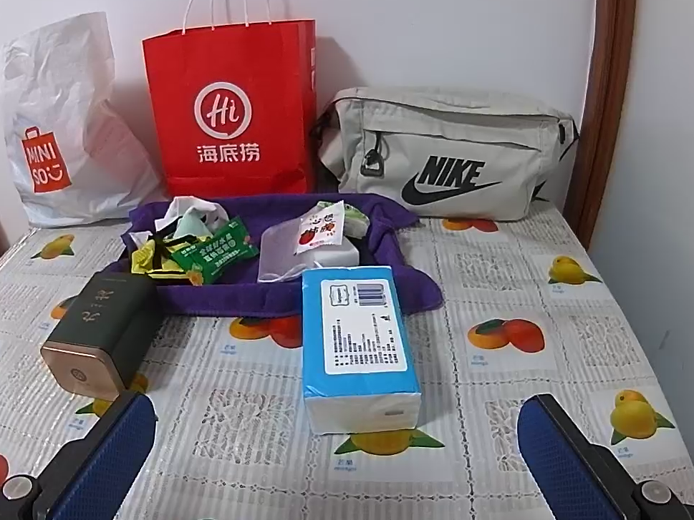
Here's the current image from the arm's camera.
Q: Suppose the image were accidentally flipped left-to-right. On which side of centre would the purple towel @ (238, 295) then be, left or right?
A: Right
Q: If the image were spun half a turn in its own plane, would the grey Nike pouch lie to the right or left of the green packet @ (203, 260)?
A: Left
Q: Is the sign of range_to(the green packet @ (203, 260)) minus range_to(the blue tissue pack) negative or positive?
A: Positive
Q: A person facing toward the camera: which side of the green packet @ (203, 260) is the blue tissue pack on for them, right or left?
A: Left
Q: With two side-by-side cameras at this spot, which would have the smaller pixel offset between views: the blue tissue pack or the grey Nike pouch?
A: The grey Nike pouch
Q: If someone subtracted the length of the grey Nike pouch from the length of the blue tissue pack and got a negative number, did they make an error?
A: No
